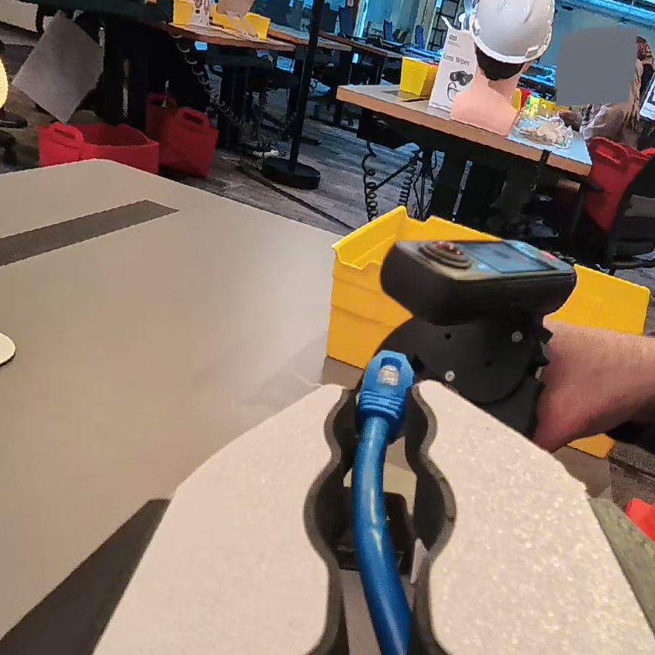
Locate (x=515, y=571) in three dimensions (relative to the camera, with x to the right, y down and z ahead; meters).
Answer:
(0.025, 0.032, 0.075)

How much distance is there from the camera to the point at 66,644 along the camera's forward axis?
0.069 m

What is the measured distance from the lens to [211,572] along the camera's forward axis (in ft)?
0.257

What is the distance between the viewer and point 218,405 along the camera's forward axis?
474 mm

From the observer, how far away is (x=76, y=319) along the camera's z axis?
0.550 metres

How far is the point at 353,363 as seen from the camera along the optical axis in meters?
0.578

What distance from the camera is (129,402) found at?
455 millimetres

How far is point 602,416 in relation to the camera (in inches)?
12.97

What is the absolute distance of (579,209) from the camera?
2.316 m

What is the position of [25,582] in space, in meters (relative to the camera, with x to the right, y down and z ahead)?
(-0.146, 0.126, 0.300)

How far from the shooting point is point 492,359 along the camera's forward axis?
330 mm
